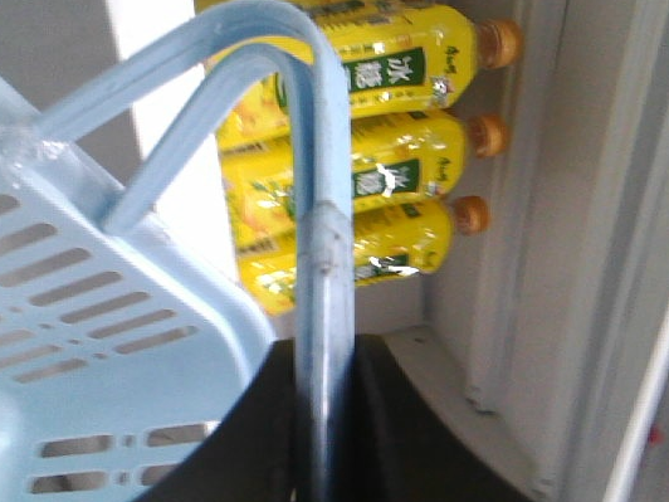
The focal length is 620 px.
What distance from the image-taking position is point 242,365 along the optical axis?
0.228 meters

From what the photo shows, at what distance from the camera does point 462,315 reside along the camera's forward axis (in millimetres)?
796

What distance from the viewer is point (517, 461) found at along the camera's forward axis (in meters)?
0.781

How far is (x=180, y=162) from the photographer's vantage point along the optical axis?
0.479 ft

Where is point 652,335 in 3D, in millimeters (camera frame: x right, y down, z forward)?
(249, 66, 496)

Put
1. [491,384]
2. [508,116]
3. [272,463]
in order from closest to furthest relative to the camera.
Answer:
[272,463] < [508,116] < [491,384]

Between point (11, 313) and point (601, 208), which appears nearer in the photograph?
point (11, 313)

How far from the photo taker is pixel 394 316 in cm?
88.8

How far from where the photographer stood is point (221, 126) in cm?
40.0

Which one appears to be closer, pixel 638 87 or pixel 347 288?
pixel 347 288

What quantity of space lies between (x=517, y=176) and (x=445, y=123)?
118mm

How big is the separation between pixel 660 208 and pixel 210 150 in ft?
1.117

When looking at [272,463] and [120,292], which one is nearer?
[272,463]

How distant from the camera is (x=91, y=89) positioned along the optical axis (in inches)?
5.48

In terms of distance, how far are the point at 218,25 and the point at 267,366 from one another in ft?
0.225

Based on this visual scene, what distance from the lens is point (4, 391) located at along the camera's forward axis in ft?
0.980

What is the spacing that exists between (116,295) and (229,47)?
0.125m

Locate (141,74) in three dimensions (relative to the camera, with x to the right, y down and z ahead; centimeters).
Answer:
(-4.2, -3.8, 13.2)

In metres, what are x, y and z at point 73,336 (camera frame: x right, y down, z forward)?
(-0.111, 0.036, 0.266)

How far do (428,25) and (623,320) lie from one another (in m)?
0.282

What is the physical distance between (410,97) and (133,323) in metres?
0.281

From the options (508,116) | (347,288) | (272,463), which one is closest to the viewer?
(272,463)

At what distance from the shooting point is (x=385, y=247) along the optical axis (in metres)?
0.561
